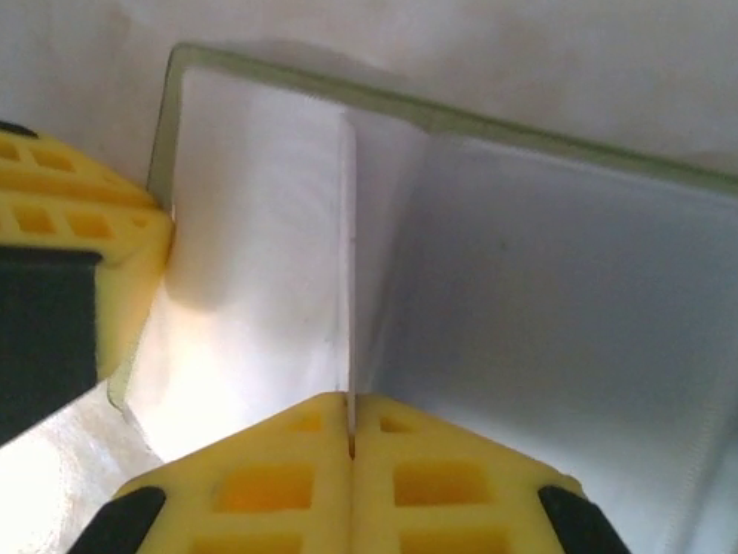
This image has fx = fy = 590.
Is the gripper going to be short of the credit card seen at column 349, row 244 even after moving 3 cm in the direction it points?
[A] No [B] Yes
B
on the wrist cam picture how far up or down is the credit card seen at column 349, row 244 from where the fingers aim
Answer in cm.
Up: 0.7 cm.
